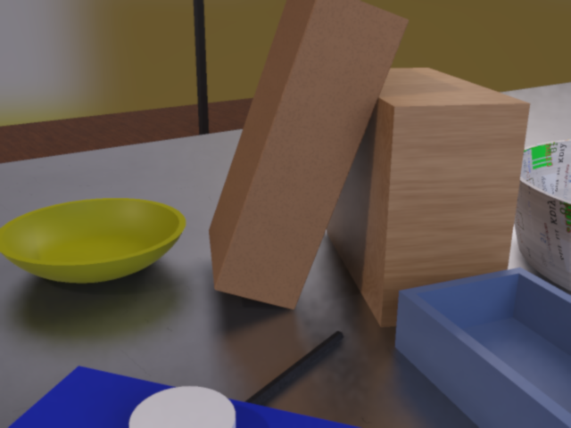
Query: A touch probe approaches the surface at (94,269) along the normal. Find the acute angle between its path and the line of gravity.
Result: around 56°
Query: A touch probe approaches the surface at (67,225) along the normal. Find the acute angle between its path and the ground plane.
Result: around 46°
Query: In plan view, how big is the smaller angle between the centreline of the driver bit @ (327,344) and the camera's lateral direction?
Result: around 53°
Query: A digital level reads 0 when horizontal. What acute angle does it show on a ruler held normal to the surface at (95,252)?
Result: around 90°
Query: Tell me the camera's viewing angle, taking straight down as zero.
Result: around 70°
